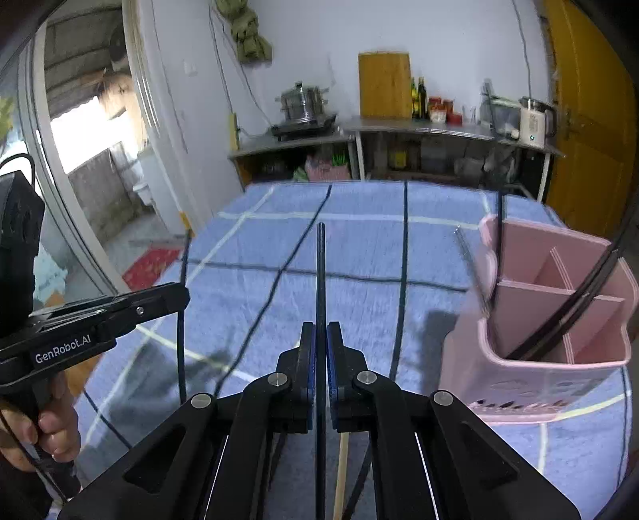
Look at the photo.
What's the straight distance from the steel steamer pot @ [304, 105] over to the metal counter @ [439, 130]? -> Approximately 27.8 inches.
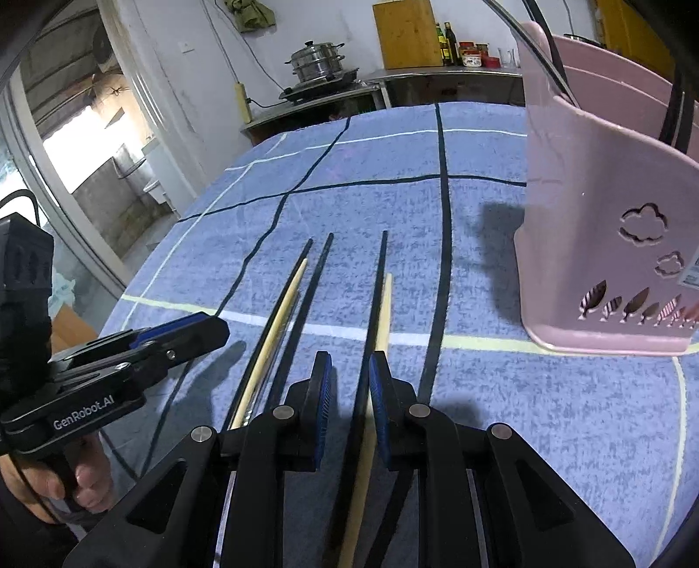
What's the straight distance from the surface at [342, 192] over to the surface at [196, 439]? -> Approximately 9.5 inches.
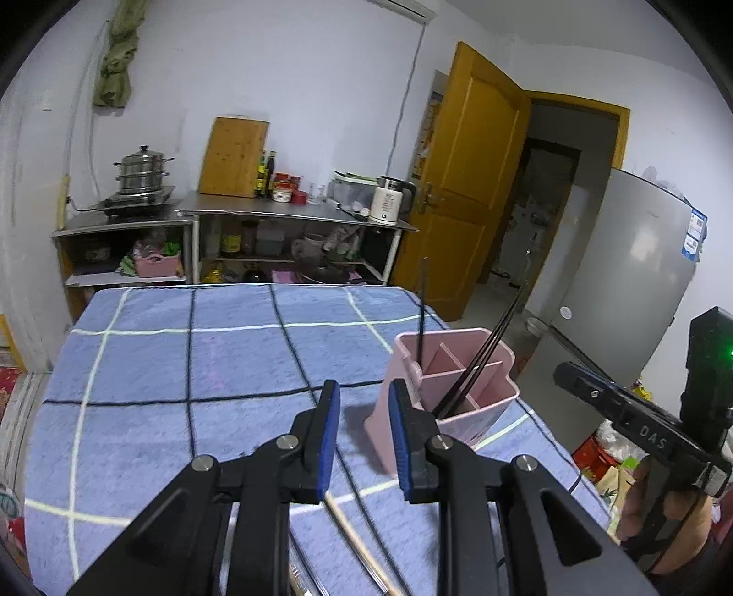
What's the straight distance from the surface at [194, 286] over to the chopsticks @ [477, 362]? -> Approximately 21.1 inches.
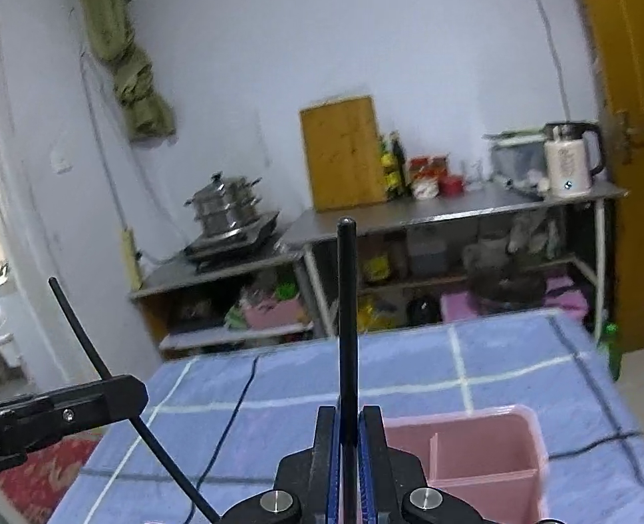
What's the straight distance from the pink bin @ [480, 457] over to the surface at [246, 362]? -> Approximately 19.7 inches.
